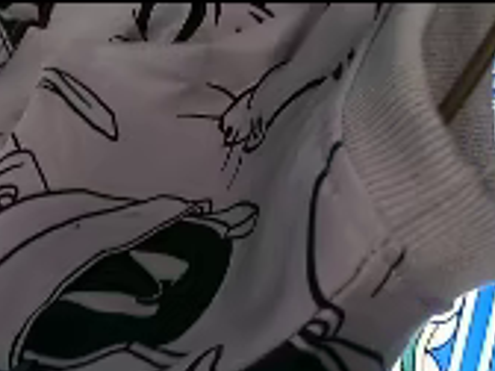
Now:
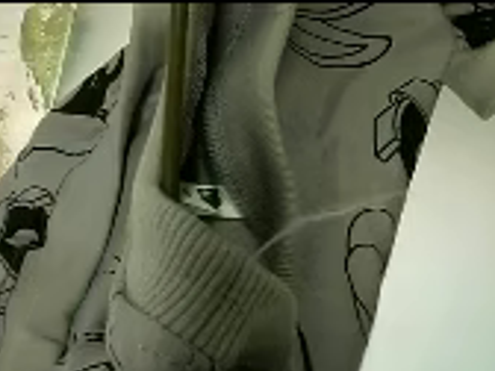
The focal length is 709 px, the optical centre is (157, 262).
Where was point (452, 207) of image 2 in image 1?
out of view
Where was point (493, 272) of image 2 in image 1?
out of view
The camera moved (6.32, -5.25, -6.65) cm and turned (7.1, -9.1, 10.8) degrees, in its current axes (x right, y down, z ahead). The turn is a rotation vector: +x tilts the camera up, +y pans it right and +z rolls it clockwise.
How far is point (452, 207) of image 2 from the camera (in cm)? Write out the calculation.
Match in image 1: out of view, so can't triangulate
Depth ~ 42.5 cm
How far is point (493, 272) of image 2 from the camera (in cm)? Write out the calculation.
Match in image 1: out of view, so can't triangulate
Depth ~ 41.0 cm
